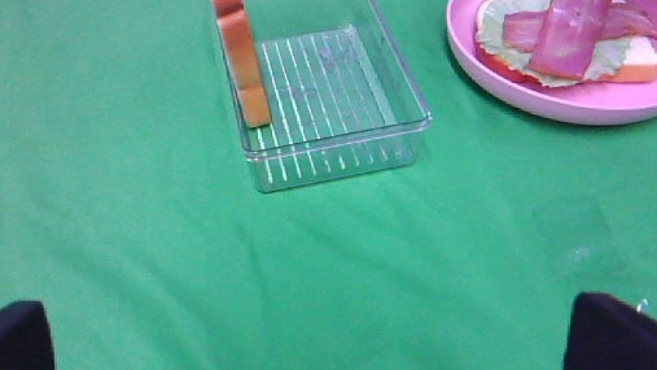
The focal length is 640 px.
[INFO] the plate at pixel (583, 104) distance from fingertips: 40.8 cm.
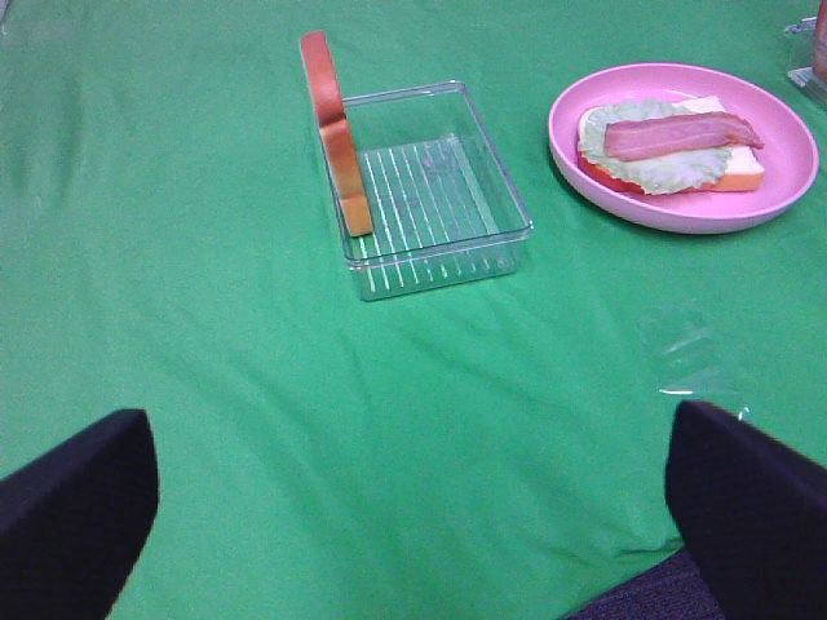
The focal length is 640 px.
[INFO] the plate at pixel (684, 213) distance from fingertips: 40.7 cm.
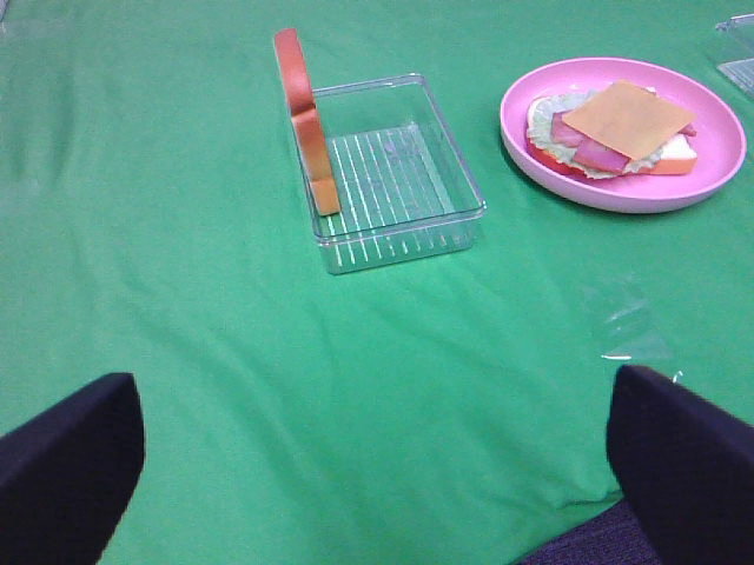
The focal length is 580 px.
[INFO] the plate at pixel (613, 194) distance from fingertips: 40.3 cm.
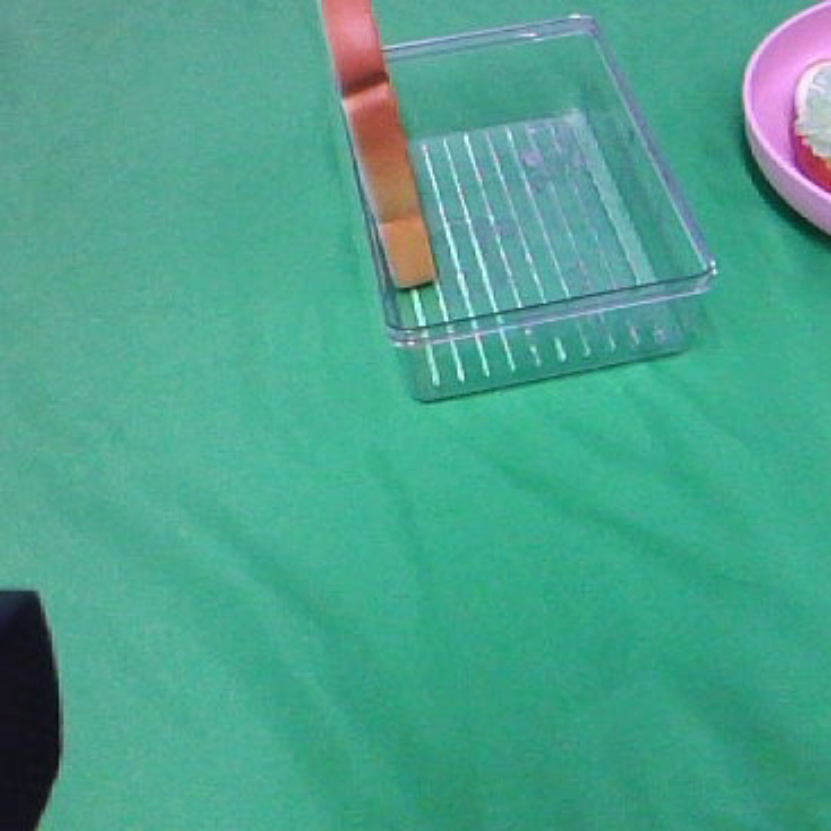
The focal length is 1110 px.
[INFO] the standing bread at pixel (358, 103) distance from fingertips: 33.8 cm.
